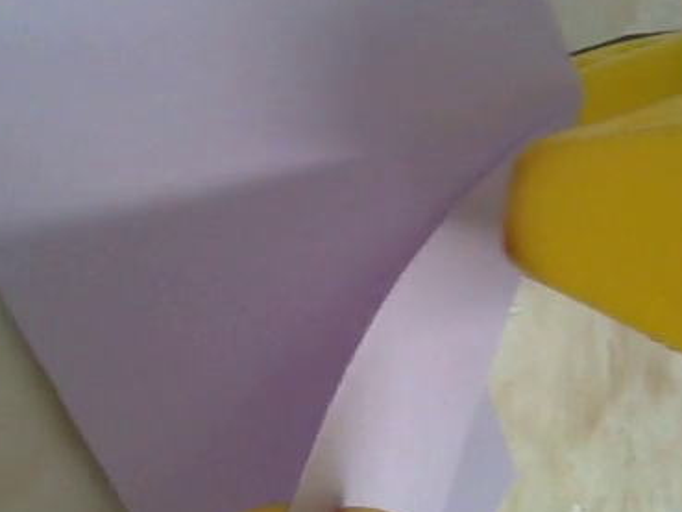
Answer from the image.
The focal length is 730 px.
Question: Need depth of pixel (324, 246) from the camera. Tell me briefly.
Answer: The range from the camera to pixel (324, 246) is 147 mm.

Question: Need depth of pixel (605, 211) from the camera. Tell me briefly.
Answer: The range from the camera to pixel (605, 211) is 84 mm.

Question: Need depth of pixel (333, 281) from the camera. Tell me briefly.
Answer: The range from the camera to pixel (333, 281) is 148 mm.

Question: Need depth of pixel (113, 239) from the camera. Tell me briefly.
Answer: The range from the camera to pixel (113, 239) is 113 mm.

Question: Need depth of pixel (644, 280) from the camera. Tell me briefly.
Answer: The range from the camera to pixel (644, 280) is 83 mm.

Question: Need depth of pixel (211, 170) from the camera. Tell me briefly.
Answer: The range from the camera to pixel (211, 170) is 129 mm.

